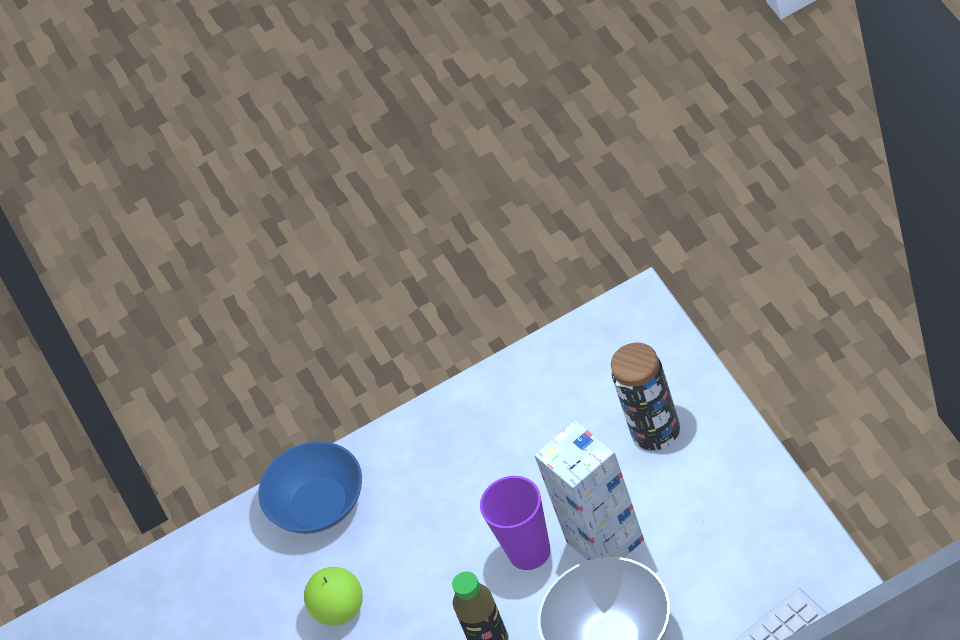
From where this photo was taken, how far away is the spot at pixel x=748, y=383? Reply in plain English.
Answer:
16.1ft from the camera.
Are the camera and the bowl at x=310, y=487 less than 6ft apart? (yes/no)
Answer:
No
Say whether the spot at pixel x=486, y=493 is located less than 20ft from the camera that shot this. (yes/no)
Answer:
Yes
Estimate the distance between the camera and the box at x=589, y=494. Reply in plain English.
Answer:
Somewhere near 12.7ft.
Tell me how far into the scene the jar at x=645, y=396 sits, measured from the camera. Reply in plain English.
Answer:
I'd estimate 13.1ft.
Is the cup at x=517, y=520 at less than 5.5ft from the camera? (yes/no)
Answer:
No
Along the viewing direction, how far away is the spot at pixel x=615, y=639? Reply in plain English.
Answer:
Somewhere near 12.9ft.
